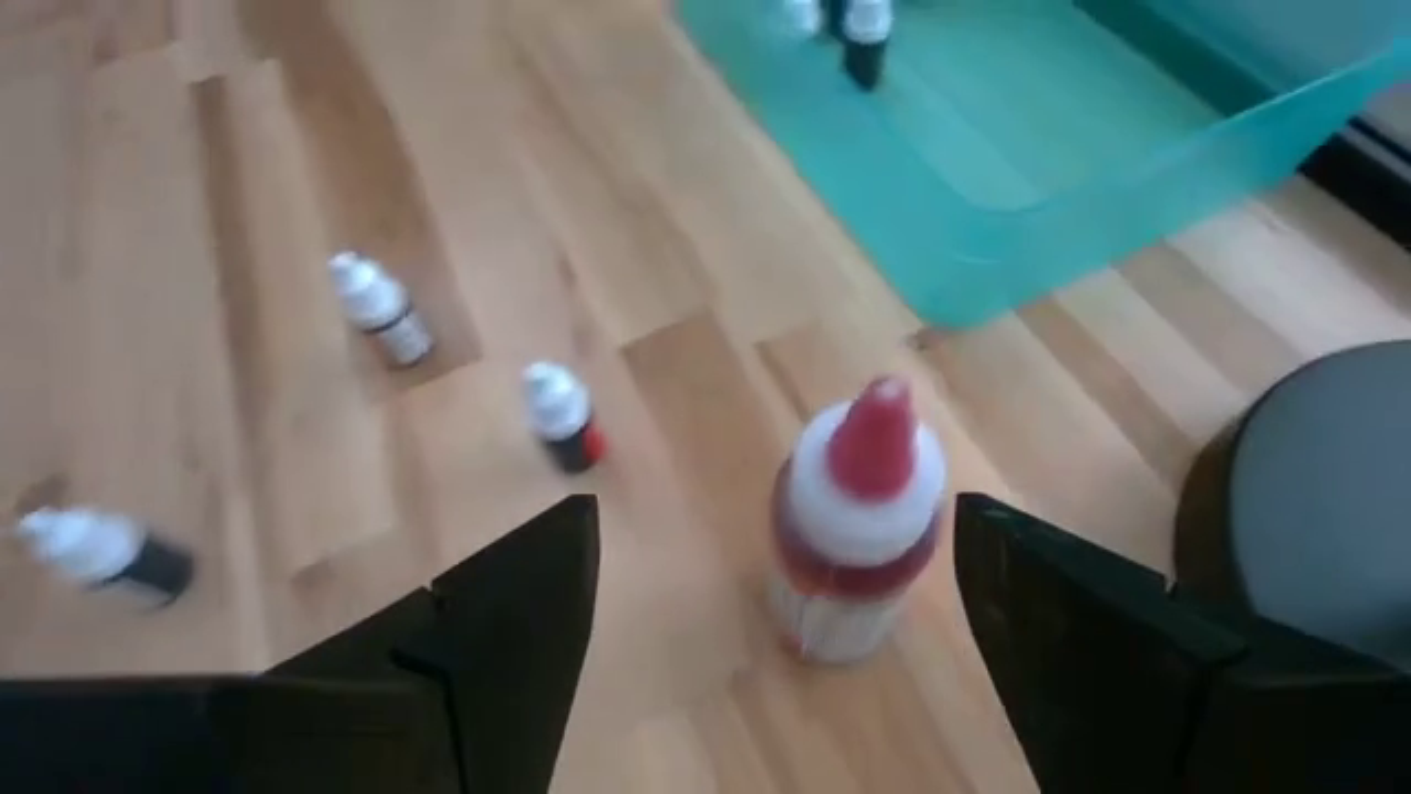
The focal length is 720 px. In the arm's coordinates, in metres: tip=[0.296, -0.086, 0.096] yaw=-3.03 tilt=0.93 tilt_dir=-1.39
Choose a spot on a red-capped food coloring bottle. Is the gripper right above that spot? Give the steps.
Red-capped food coloring bottle: pixel (860, 486)
Where the gripper would land: (789, 595)
Error right in the picture ≈ 0.013 m
Error up in the picture ≈ 0.009 m
Picture right, in the arm's axes = (cos(yaw), sin(yaw)) = (cos(-3.03), sin(-3.03)) = (-0.994, -0.111)
Picture up, in the arm's axes = (-sin(yaw), cos(yaw)) = (0.111, -0.994)
Move = error right * picture right + error up * picture up = 0.013 * (-0.994, -0.111) + 0.009 * (0.111, -0.994) = (-0.012, -0.010) m
New position = tip + move = (0.296, -0.086) + (-0.012, -0.010) = (0.284, -0.096) m
Distance to move = sqrt((-0.012)^2 + (-0.010)^2) = 0.016 m
Lined up (within 0.02 m)? 0.016 < 0.02, so yes
